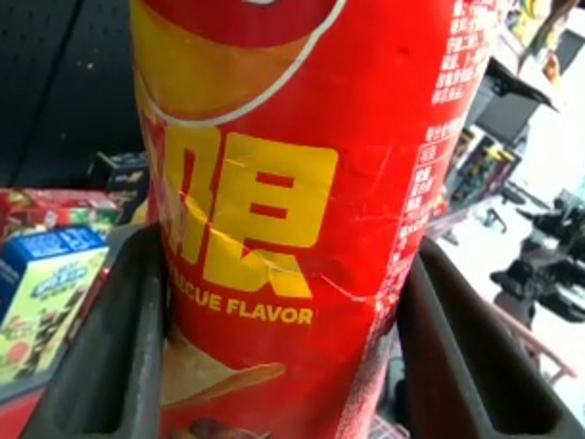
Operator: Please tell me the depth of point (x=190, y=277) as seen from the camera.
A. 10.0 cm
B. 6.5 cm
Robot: A
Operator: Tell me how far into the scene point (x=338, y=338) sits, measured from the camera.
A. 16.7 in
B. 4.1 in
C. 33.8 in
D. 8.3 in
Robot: B
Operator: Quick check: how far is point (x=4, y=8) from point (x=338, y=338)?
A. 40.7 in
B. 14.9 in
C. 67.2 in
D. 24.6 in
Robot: D
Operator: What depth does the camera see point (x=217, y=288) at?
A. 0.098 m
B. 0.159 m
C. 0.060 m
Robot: A
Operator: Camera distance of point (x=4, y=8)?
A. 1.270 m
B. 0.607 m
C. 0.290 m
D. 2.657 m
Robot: B
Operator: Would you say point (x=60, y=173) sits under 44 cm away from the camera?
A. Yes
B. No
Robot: B
